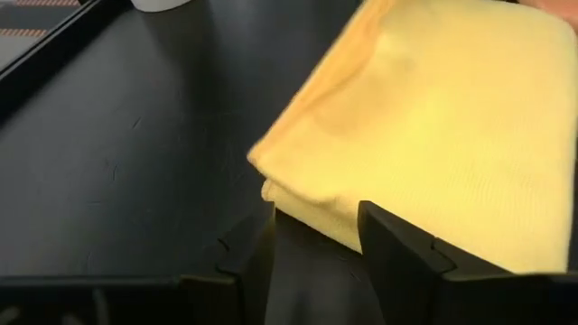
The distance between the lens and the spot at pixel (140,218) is 184mm.
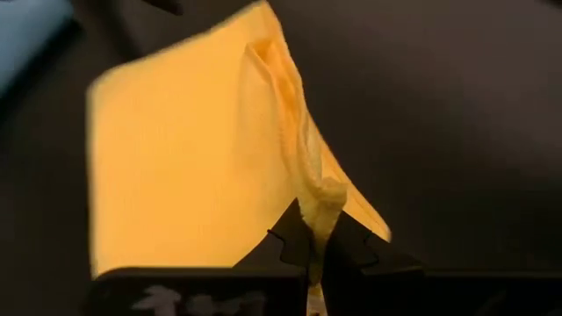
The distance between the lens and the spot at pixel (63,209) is 178mm.
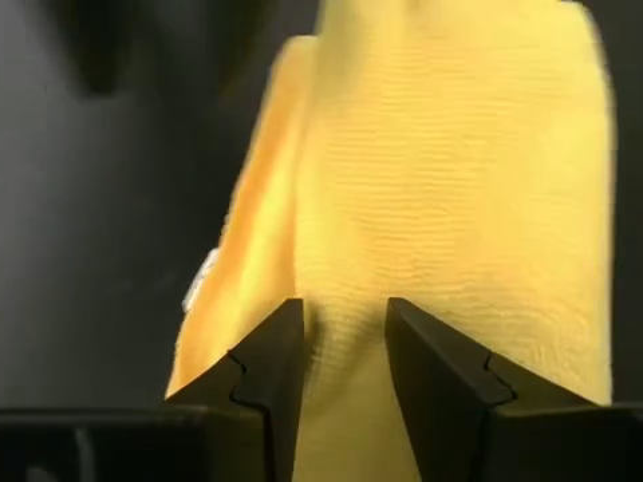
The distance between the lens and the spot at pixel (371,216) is 117mm.
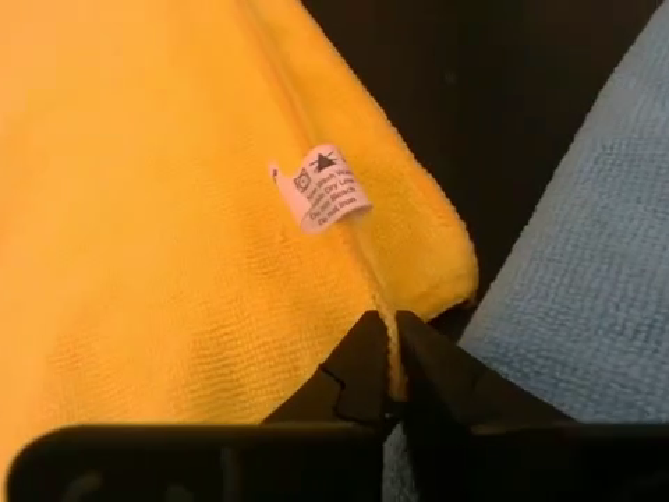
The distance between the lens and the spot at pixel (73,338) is 138mm.
